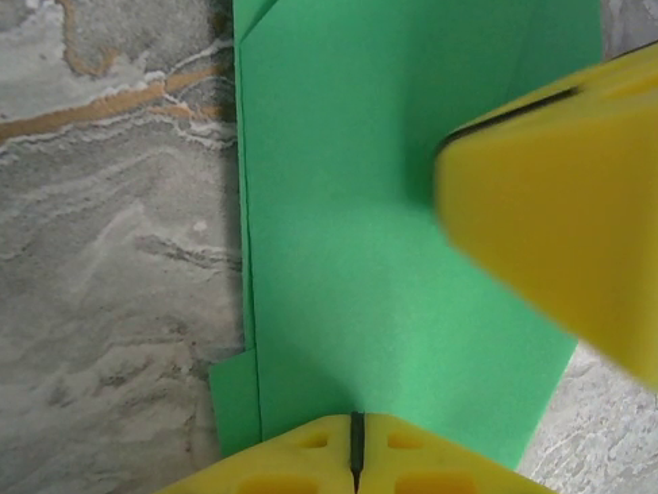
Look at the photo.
The photo places point [345, 204] at a depth of 8 centimetres.
Along the optical axis, point [410, 249] is offset behind point [612, 149] by 4 centimetres.
Looking through the camera, point [187, 165] is about 7 centimetres away.
The distance from the camera to point [450, 230] is 8 centimetres.
The z-distance from the camera to point [469, 150] is 7 centimetres.
